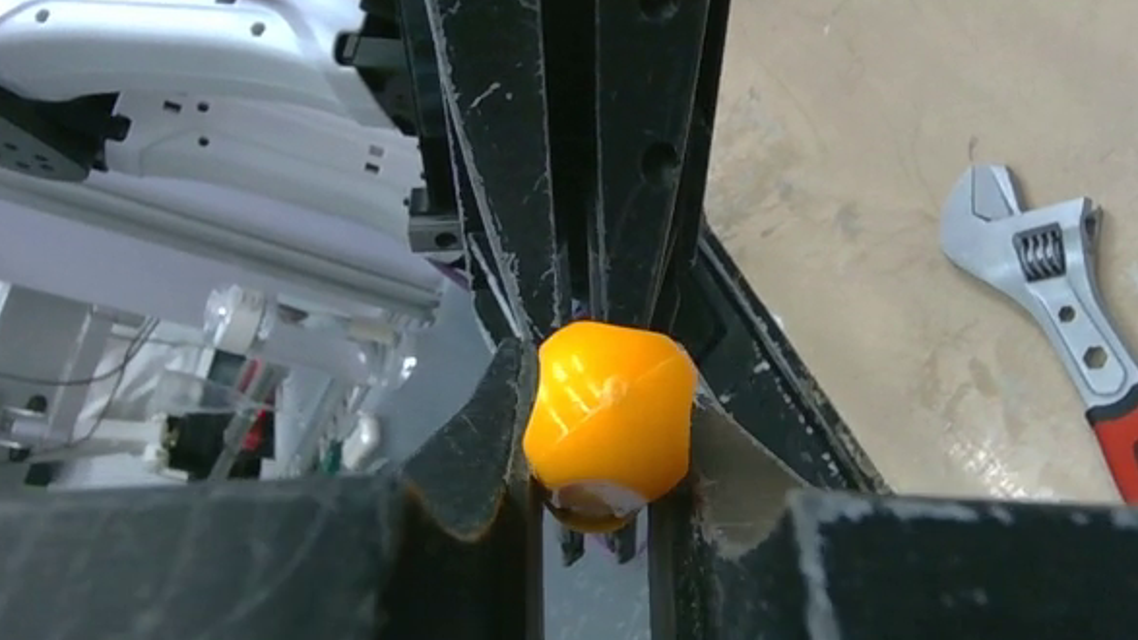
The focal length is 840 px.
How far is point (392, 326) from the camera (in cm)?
87.1
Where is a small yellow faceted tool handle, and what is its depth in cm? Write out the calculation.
Location: (607, 431)
Endpoints: (530, 416), (688, 443)
Size in the image = √((688 − 530)² + (443 − 416)²) = 160 px
True size ≈ 1.7 cm
Depth = focal length × true size ÷ size in the image = 840 × 1.7 ÷ 160 = 8.9 cm
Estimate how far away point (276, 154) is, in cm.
44.2
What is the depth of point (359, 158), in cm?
45.6
